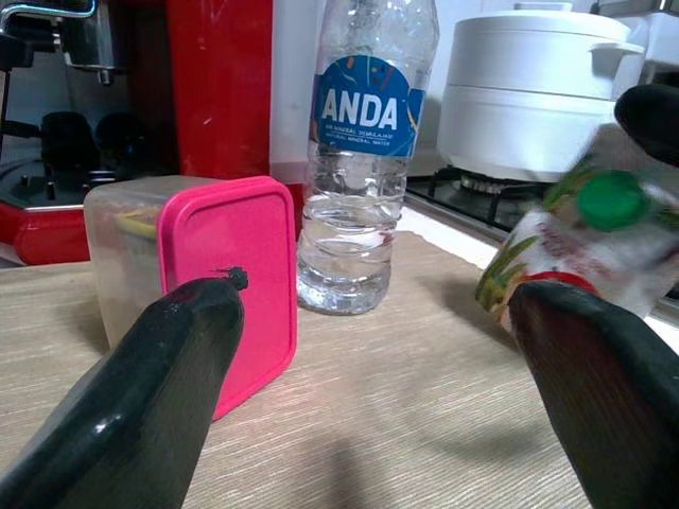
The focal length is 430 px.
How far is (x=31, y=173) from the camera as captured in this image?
0.343 meters

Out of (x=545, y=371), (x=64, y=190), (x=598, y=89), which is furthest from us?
(x=598, y=89)

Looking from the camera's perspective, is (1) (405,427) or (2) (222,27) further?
(2) (222,27)

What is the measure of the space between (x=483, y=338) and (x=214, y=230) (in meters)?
0.168

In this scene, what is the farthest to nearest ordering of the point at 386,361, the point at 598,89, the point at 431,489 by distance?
the point at 598,89, the point at 386,361, the point at 431,489

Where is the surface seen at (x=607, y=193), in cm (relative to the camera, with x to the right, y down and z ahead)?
(12.3, -3.2, 20.3)

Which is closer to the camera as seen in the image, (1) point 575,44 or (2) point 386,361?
(2) point 386,361

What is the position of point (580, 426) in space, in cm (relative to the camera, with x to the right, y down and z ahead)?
(4.1, 2.9, 7.6)

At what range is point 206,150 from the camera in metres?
0.283

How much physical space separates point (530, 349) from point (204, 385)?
0.221 feet

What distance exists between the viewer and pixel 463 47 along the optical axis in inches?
17.96

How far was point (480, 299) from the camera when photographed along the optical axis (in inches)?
10.29

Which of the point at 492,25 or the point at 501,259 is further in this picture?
the point at 492,25

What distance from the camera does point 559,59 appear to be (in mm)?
420

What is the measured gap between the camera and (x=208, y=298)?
0.082 metres

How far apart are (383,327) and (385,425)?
0.252 feet

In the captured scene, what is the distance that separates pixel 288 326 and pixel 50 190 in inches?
9.39

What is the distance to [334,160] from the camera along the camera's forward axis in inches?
8.79

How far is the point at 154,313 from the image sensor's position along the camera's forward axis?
7.3cm

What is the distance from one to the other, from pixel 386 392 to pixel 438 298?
106 millimetres

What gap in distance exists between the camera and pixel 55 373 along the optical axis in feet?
0.619

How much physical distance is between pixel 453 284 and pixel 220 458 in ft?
0.663

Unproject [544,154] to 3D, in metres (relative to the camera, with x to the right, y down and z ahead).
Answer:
(0.210, -0.113, 0.457)
